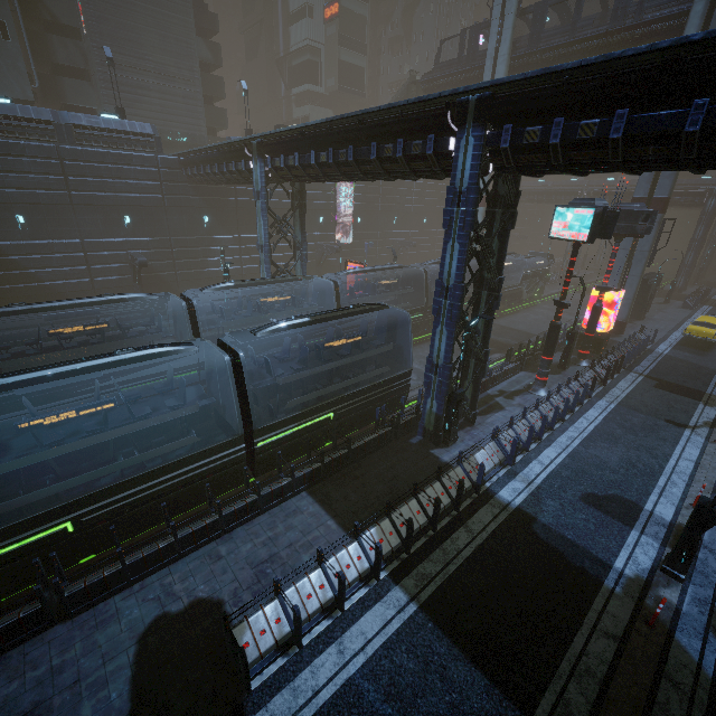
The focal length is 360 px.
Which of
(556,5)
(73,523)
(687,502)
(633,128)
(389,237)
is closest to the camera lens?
(633,128)

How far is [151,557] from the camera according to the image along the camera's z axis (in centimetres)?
922

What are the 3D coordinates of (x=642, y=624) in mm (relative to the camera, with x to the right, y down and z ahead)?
(6860, 6428, 8625)

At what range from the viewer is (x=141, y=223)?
28.3 meters

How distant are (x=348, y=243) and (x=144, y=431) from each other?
32857 mm

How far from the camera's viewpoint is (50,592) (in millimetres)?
8531

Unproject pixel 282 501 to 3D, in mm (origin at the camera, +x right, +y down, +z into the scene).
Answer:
(-2469, 4700, 11703)

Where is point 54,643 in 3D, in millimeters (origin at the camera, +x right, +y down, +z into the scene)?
(-6668, 6275, 7859)

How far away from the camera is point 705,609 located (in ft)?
29.7

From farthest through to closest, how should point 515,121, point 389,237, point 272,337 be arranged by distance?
point 389,237 > point 272,337 > point 515,121

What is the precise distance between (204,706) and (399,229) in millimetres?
47729

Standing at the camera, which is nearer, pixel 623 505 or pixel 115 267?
pixel 623 505

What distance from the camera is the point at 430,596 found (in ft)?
29.8

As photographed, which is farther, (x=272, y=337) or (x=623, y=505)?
(x=272, y=337)

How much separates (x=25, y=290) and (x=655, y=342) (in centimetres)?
4632

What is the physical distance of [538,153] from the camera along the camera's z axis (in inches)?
380

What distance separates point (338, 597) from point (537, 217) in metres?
79.4

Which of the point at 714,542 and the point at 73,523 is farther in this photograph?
the point at 714,542

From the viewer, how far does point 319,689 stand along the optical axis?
287 inches

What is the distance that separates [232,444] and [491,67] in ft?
124

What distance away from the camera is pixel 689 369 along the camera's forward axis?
23.0 metres

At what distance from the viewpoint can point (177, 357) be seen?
18500 millimetres

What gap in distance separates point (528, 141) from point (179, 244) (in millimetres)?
28936
